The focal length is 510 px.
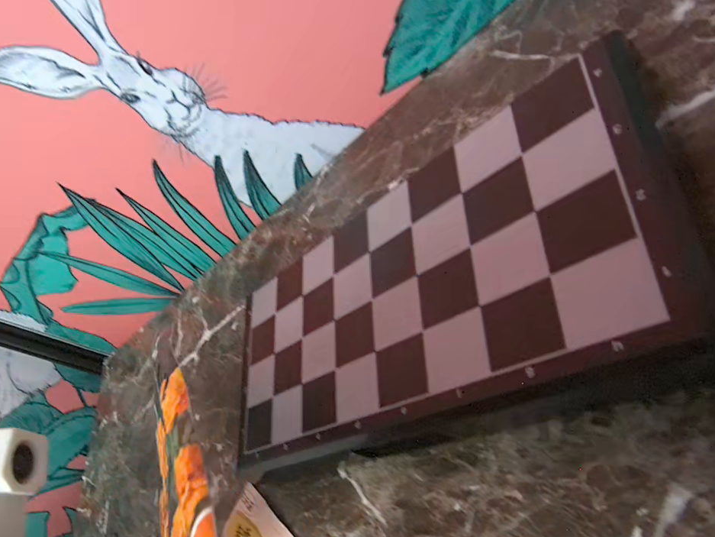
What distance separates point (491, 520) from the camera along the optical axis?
254 mm

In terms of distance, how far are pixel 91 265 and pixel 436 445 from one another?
50.4 centimetres

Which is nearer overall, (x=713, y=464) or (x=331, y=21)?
(x=713, y=464)

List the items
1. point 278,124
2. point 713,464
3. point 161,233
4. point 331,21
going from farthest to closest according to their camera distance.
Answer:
point 161,233, point 278,124, point 331,21, point 713,464

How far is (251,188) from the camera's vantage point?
1.710 feet

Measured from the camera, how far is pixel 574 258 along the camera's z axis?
242mm

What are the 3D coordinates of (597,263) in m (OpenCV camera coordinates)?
(0.087, 0.000, 0.235)

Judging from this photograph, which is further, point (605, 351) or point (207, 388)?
point (207, 388)

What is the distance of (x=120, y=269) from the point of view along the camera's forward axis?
2.019ft

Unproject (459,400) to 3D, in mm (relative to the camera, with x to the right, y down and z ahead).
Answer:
(43, 57, 253)

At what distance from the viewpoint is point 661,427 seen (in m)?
0.23

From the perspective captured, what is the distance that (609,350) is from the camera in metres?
0.22

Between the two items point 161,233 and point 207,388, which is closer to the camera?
point 207,388

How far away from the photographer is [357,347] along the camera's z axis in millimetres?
311

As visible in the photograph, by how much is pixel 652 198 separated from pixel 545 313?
0.168ft

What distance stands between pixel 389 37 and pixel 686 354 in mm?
287

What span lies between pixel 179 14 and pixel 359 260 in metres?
0.22

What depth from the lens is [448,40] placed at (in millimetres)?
418

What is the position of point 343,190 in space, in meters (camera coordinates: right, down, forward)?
(-0.016, -0.056, 0.429)

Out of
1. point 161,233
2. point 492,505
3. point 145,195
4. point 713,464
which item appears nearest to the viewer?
point 713,464

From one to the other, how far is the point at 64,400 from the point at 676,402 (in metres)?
0.81

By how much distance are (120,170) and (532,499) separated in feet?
1.43

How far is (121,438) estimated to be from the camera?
611 millimetres
